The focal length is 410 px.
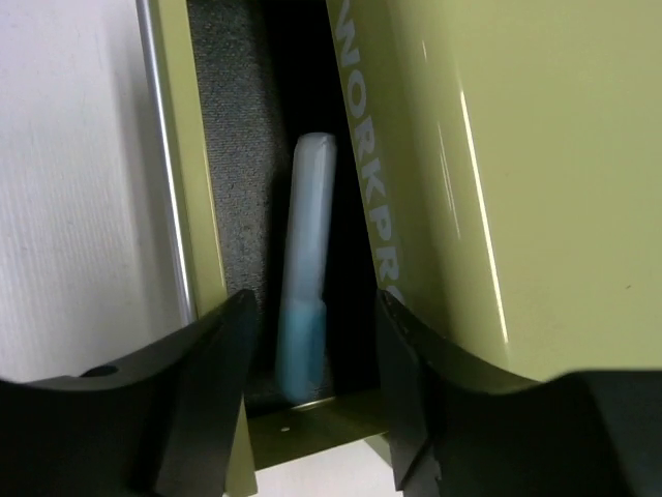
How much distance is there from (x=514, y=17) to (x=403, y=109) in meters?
0.043

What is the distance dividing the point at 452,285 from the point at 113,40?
28.8cm

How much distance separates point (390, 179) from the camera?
145 millimetres

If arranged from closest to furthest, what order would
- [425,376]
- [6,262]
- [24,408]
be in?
[24,408], [425,376], [6,262]

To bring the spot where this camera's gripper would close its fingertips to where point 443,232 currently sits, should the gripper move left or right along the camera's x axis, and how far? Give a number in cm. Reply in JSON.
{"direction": "right", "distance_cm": 4.0}

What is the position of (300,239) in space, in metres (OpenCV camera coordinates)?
(-0.015, -0.007, 0.201)

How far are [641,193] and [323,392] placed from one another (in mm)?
173

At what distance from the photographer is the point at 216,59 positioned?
214 mm

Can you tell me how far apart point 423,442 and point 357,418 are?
0.139m

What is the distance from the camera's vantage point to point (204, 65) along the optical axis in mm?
211

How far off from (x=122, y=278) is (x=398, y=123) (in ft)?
0.730

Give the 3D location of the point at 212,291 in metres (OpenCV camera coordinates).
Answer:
(-0.045, 0.014, 0.153)

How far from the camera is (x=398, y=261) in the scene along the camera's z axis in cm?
15.0

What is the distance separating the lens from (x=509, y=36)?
12.3 centimetres

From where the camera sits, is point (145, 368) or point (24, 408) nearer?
point (24, 408)

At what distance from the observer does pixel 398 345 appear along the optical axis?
0.316 feet

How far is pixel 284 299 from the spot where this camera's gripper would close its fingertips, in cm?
5.8

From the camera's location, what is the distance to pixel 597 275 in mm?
130

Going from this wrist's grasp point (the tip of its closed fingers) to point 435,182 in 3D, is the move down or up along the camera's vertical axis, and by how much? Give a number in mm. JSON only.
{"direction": "up", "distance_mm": 38}

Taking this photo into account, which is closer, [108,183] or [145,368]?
[145,368]

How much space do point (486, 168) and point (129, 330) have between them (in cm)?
25.0

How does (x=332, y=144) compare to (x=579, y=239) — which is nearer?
(x=579, y=239)

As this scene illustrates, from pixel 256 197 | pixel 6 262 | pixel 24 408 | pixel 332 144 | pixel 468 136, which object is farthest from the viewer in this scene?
pixel 6 262

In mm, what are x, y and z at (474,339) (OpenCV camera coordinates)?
(42, 25, 119)

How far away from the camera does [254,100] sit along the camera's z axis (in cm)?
22.0

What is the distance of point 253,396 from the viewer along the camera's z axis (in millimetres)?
216

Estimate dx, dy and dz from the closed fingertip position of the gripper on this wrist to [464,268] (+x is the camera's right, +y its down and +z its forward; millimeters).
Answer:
(46, -12, -30)
